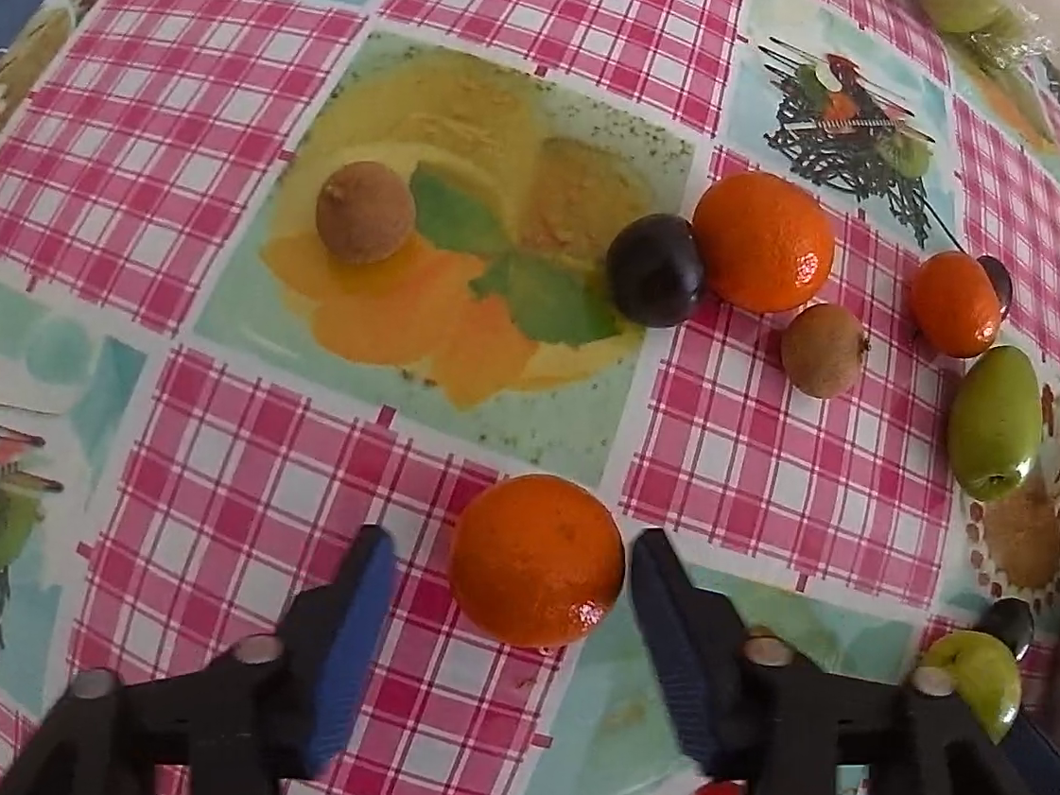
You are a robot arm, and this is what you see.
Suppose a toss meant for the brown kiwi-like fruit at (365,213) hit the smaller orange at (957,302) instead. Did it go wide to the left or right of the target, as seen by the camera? Right.
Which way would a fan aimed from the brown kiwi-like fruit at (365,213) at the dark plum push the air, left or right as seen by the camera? Right.
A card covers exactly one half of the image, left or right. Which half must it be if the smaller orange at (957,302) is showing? Left.
